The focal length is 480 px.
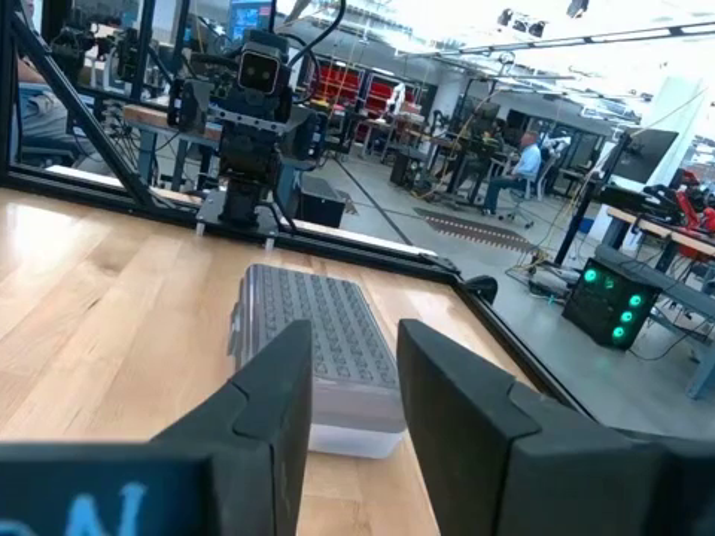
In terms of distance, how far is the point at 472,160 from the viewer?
5423 mm

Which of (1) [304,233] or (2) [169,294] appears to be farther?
(1) [304,233]

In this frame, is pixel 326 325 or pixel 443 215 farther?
pixel 443 215

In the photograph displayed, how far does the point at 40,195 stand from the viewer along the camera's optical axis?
666 mm

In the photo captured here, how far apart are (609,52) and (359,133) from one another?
263.5cm

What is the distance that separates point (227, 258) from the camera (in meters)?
0.649

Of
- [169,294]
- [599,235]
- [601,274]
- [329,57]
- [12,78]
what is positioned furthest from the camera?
[329,57]

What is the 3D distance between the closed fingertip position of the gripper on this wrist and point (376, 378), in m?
0.250

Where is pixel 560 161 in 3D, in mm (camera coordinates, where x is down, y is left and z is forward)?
(-1150, -2173, 5355)

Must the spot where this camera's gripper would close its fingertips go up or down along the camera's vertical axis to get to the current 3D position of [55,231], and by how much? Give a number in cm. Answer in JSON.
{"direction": "up", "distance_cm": 6.4}

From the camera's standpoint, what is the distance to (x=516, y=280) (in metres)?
4.355

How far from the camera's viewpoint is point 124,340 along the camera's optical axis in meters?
0.402

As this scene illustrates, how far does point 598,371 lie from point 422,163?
3.137 metres

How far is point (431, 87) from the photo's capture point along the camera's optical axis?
532.9 cm

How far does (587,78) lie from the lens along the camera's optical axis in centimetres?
521.0

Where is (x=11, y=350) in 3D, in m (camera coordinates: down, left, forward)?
(0.063, 0.265, 0.341)

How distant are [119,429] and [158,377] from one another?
0.217 ft

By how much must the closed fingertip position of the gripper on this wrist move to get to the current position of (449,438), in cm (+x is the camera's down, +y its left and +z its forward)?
(1.0, -1.4, -2.9)

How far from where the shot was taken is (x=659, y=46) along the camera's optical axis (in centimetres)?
482.6

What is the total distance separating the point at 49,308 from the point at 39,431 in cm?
15.9

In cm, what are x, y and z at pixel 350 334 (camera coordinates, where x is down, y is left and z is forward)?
(5.6, 0.7, 41.0)

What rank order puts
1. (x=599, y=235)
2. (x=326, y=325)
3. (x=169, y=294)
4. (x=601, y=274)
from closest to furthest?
(x=326, y=325) → (x=169, y=294) → (x=601, y=274) → (x=599, y=235)

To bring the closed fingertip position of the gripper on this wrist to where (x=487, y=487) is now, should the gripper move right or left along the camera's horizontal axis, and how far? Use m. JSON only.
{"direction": "right", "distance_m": 0.017}

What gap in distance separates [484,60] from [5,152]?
5426 mm

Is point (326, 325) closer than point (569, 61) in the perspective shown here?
Yes

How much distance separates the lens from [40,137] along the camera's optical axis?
84.32 inches

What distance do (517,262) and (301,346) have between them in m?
4.952
